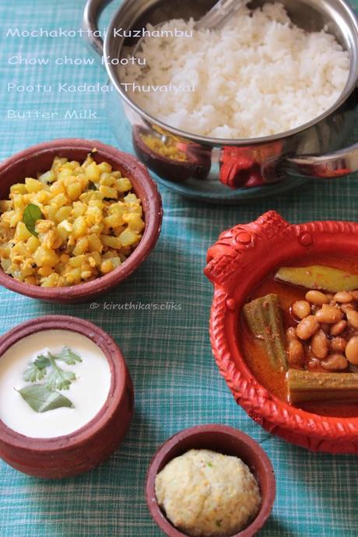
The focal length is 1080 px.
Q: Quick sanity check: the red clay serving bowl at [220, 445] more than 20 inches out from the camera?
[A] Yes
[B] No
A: A
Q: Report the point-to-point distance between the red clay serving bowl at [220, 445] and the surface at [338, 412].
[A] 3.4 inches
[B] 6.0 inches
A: A
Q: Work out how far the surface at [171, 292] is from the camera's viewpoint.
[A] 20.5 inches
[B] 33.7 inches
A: B
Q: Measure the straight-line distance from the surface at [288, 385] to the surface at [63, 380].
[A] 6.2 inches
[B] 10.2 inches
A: A
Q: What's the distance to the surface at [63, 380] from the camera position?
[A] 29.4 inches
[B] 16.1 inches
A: A
